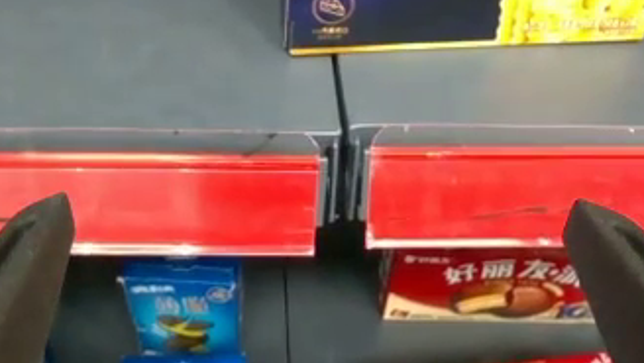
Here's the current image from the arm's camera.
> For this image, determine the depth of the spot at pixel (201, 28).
28.0 cm
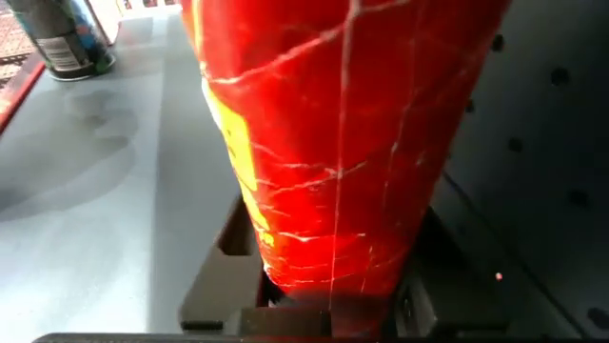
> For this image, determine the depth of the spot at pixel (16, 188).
24.2 cm
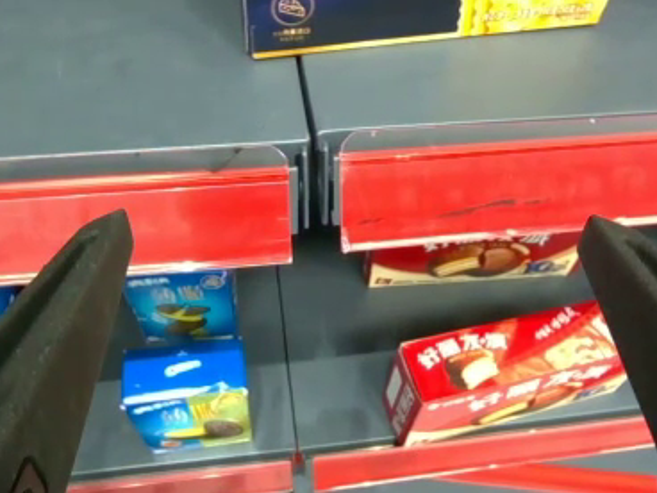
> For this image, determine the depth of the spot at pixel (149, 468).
52.6 cm
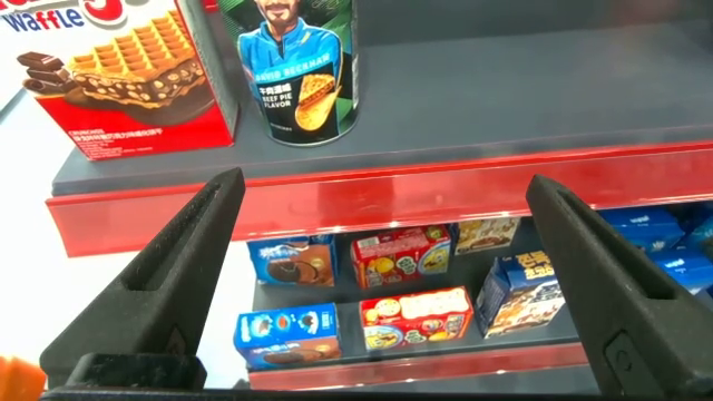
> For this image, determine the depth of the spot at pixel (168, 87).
19.6 cm
